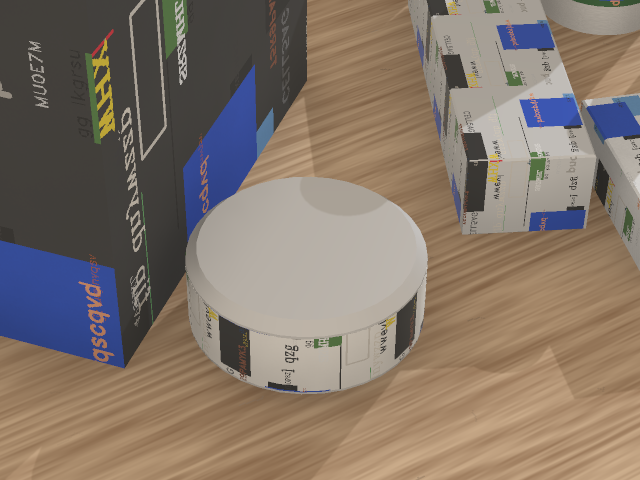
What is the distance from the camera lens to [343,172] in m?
0.640

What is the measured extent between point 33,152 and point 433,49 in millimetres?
217

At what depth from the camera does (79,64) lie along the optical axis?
472 mm

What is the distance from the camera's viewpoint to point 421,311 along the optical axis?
1.822 ft

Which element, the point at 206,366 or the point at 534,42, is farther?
the point at 534,42

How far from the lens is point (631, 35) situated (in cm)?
71.9

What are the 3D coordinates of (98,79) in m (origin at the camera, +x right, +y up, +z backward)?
(-0.067, 0.048, -0.477)

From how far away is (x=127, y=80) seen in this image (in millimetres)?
499

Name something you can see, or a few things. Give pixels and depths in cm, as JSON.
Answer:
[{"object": "can", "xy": [306, 285], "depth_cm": 53.6}]

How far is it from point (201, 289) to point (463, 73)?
15.8 cm

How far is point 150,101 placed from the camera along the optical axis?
0.521 metres

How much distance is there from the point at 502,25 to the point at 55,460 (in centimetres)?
26.7

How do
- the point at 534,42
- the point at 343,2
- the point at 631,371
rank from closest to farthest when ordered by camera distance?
the point at 631,371 < the point at 534,42 < the point at 343,2

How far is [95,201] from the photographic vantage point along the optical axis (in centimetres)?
50.6

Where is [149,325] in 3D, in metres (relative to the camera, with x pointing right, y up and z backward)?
(-0.061, -0.031, -0.568)

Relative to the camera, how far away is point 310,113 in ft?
2.203

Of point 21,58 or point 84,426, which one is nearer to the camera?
point 21,58

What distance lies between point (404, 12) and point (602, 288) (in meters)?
0.202
